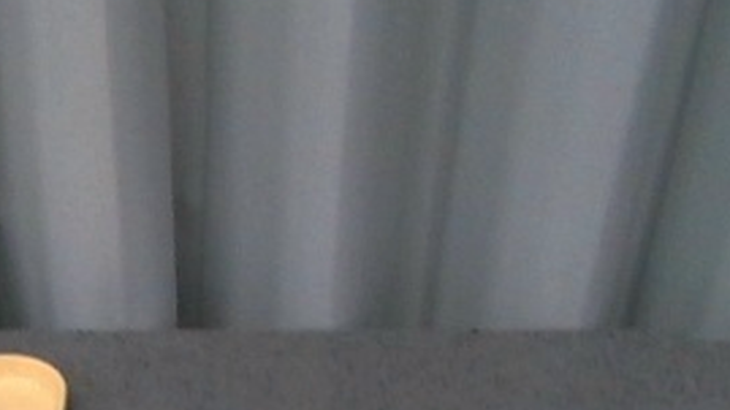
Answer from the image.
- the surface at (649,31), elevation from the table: 17 cm
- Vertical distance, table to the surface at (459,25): 16 cm
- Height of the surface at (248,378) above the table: 0 cm
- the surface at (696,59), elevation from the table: 15 cm
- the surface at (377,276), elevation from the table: 2 cm
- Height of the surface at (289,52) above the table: 16 cm
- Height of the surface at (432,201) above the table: 6 cm
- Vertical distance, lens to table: 32 cm
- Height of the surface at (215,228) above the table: 5 cm
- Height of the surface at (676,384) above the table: 0 cm
